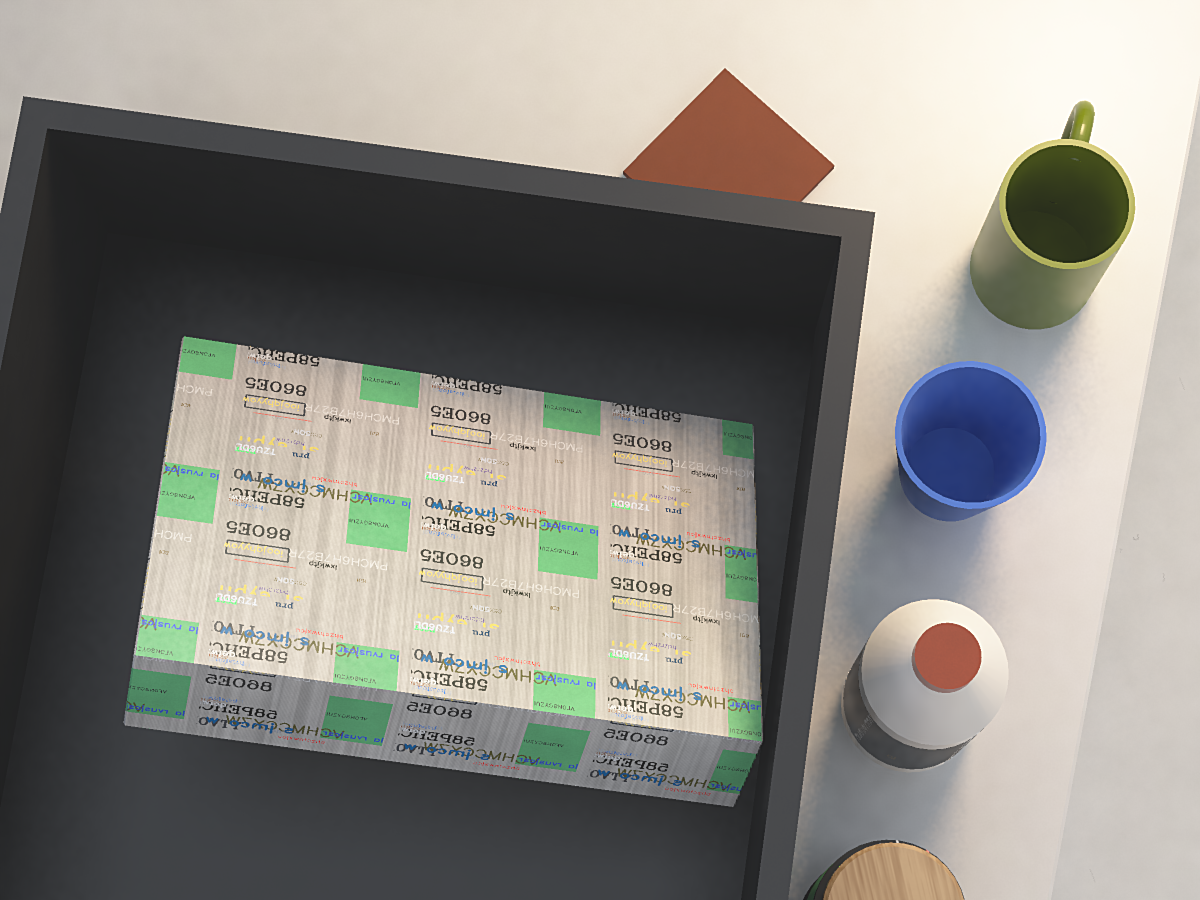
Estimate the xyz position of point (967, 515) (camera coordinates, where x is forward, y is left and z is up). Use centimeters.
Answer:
(141.7, -18.3, -3.3)

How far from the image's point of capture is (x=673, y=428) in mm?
1406

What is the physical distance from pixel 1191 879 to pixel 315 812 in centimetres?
85.6

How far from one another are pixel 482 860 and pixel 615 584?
177 mm

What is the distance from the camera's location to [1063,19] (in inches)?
59.73

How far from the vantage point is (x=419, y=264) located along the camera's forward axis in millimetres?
1462

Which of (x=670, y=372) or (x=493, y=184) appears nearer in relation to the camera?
(x=493, y=184)

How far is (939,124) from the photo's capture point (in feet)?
4.936

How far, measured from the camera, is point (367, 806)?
1.424 m

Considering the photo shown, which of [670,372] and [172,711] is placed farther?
[670,372]

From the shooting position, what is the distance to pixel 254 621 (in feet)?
4.182

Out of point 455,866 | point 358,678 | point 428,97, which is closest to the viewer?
point 358,678

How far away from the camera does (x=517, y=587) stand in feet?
4.328

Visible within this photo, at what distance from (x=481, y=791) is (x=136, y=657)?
0.240 meters

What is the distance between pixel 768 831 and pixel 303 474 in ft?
0.908

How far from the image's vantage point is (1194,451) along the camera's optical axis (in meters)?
2.119

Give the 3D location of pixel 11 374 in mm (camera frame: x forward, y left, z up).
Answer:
(1323, 273, 35)
